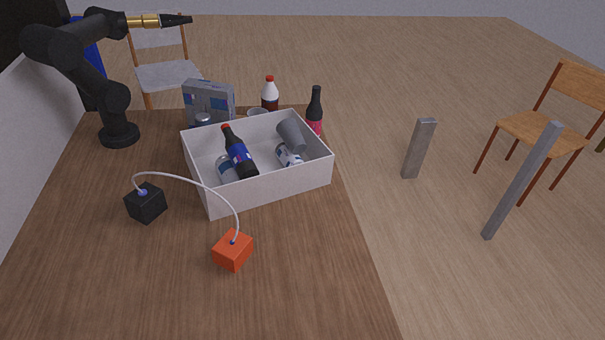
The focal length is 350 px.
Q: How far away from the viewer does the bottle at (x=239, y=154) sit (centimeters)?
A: 102.6 centimeters
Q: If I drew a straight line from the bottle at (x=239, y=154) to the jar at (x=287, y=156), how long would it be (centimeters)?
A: 18.3 centimeters
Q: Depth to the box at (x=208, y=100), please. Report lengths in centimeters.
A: 119.8 centimeters
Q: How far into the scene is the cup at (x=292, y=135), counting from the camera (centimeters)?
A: 112.7 centimeters
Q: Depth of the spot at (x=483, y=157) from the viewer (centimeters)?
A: 255.8 centimeters
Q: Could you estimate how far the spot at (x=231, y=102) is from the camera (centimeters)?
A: 122.2 centimeters
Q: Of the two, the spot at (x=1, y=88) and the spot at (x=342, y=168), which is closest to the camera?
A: The spot at (x=1, y=88)
